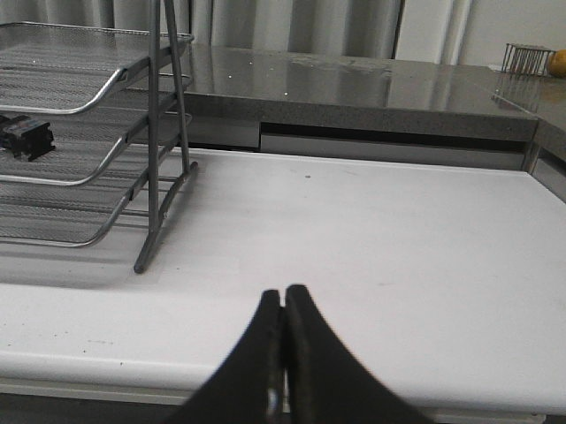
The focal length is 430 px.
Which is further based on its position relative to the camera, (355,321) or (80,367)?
(355,321)

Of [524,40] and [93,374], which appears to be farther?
[524,40]

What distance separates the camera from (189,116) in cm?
66.9

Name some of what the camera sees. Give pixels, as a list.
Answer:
- rack [106, 150]

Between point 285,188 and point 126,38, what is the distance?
315mm

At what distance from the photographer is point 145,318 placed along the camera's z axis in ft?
1.245

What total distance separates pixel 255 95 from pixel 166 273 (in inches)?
15.03

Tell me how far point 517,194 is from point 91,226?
587 millimetres

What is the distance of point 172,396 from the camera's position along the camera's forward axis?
33.8cm

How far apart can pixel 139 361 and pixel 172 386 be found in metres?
0.033

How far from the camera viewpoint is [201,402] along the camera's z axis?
0.217 ft

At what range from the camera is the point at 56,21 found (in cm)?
118.5

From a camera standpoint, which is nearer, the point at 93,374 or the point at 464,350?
the point at 93,374

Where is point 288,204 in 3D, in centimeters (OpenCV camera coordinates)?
(0.3, 0.2, 59.5)

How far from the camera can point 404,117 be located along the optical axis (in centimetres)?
70.7

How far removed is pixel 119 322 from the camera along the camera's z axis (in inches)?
14.70

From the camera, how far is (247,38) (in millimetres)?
1237

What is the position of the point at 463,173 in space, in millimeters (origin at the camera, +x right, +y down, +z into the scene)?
(296, -49, 725)
